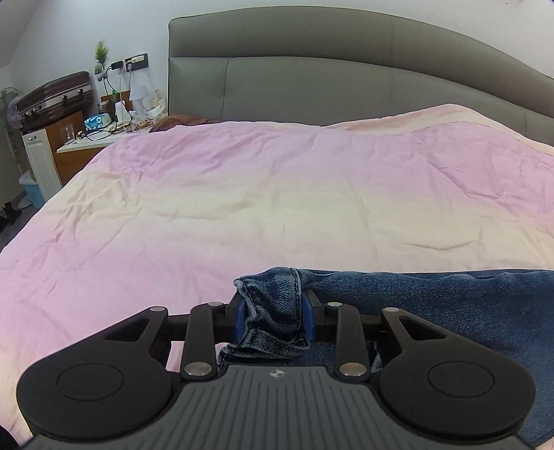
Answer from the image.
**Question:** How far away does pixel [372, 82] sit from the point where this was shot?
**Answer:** around 81.0 cm

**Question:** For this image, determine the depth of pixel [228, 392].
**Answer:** around 5.2 cm

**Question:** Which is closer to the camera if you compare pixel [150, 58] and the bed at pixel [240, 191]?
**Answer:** the bed at pixel [240, 191]

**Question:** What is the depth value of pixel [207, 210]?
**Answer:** around 45.1 cm

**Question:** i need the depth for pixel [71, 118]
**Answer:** around 119.9 cm

